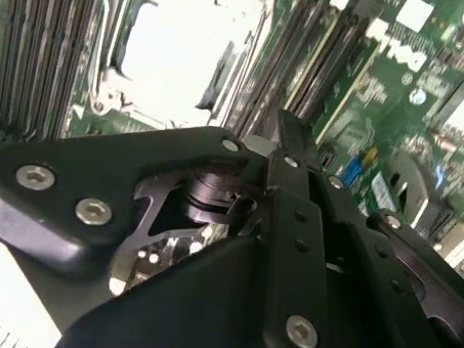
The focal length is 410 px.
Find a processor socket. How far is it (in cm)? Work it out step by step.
Location: (184, 38)
Edge pixels: (115, 12), (248, 75)
Span in pixels = √((248 - 115)² + (75 - 12)²) = 147 px
Actual span ≈ 7.0 cm
Distance = focal length × actual span / span in pixels = 410 × 7.0 / 147 = 19.5 cm
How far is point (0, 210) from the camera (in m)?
0.066
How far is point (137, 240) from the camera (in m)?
0.096
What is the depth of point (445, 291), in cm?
10.2
